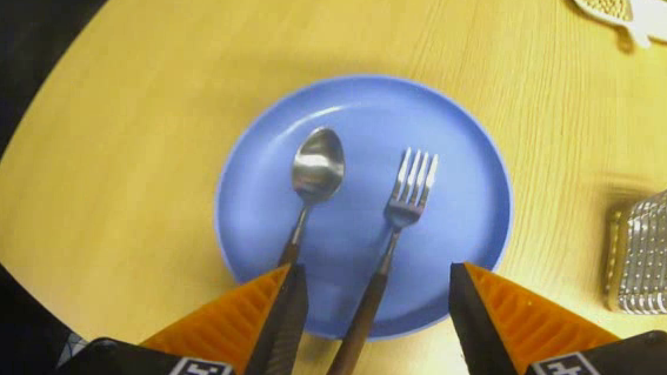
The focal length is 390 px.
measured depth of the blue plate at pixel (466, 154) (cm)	26.9
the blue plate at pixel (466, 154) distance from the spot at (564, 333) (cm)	19.9
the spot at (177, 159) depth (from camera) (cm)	32.4
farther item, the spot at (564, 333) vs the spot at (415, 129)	spot at (415, 129)
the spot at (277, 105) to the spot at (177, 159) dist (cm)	11.2
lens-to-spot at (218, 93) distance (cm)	33.9
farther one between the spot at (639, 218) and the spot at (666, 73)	spot at (666, 73)
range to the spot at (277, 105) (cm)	28.8
